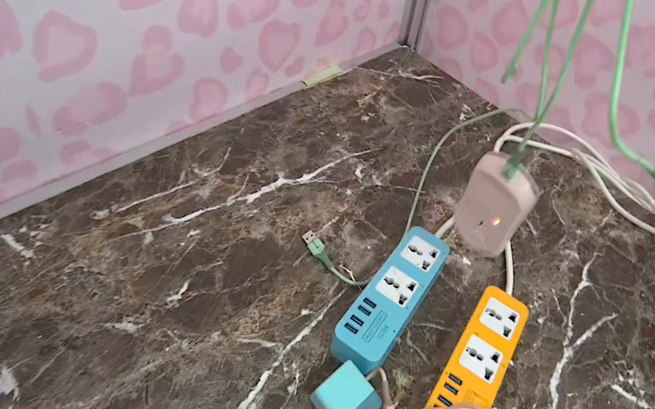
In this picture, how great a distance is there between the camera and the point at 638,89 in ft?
2.10

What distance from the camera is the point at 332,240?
542mm

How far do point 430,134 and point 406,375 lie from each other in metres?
0.35

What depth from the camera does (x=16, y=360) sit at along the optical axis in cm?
43.5

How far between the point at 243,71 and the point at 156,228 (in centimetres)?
24.7

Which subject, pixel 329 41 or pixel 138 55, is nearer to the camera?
pixel 138 55

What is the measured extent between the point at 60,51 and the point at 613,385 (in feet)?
2.06

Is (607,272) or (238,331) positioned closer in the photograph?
(238,331)

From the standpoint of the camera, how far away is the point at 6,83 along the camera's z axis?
19.59 inches

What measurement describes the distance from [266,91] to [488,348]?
474 mm

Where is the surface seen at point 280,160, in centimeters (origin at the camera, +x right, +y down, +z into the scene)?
(-5.4, -5.2, 61.8)

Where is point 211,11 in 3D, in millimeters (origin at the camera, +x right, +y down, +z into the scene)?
(-131, -214, 594)

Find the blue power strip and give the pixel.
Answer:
(393, 295)

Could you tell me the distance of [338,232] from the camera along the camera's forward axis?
551 mm

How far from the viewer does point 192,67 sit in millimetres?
622

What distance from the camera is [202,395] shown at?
0.42m

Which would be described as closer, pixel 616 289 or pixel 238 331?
pixel 238 331

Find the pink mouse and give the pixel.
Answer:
(494, 204)

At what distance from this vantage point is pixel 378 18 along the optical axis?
809 millimetres
